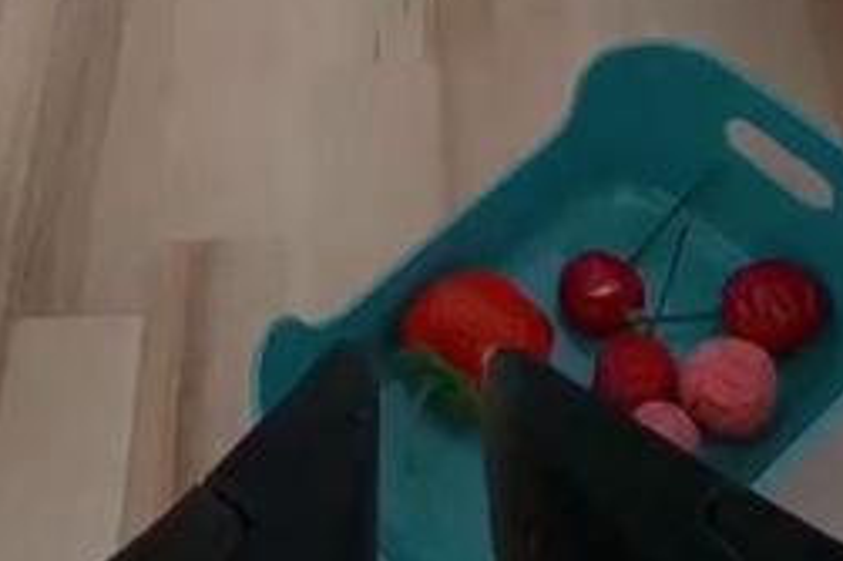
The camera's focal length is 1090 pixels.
In image coordinates where y increases downward, which object has the smaller y value: the teal tupperware or the strawberry at [770, 290]?
the teal tupperware

The teal tupperware never gets reached by a sideways scan starting at the image centre if the scan goes which way, right or left?
left

